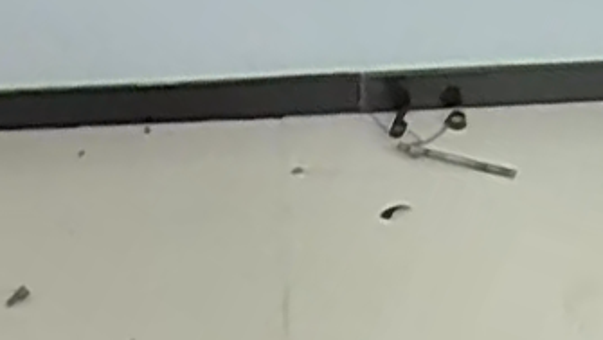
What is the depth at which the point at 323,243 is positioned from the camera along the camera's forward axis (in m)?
1.019

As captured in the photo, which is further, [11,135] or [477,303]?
[11,135]

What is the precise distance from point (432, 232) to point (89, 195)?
1.092 feet

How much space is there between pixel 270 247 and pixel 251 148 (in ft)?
0.319

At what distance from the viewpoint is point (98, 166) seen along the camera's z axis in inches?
41.52

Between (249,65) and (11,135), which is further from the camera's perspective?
(11,135)

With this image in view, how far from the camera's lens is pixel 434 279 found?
3.251ft

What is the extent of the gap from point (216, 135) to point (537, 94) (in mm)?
312

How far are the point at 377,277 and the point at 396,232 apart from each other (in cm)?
5.0

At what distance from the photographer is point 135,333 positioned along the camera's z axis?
895mm

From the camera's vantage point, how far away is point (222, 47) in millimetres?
923

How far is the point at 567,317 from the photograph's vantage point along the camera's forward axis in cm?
94.6

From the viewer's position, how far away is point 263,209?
1037mm

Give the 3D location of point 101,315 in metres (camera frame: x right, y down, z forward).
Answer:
(-0.172, 0.126, 0.927)

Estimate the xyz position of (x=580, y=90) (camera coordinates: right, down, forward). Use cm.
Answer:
(26.6, -7.6, 103.4)

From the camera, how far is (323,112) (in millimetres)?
1032

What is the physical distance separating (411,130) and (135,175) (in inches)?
10.73

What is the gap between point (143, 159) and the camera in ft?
3.481

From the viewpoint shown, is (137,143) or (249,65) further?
(137,143)

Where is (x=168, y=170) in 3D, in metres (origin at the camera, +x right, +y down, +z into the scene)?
(-0.131, 0.000, 1.056)

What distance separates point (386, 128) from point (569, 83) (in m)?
0.177
